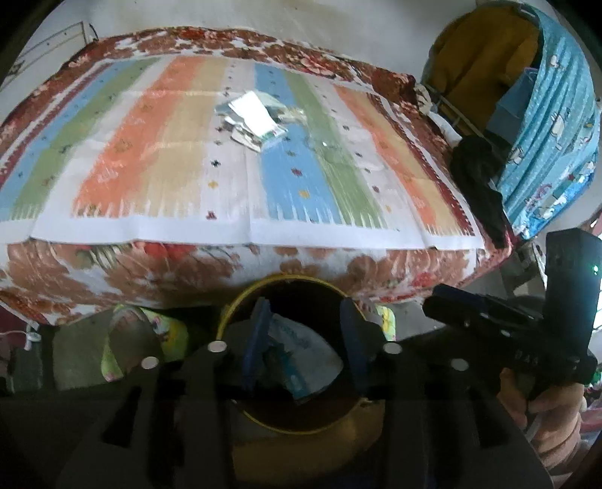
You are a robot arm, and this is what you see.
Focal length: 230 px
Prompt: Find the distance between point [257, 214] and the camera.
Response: 31.5 cm

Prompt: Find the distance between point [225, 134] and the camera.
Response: 39.4 cm

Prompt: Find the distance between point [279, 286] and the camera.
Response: 36.2 cm

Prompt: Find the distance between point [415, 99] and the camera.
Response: 103.1 cm

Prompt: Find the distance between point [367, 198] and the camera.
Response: 43.9 cm

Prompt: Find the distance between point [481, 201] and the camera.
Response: 60.7 cm

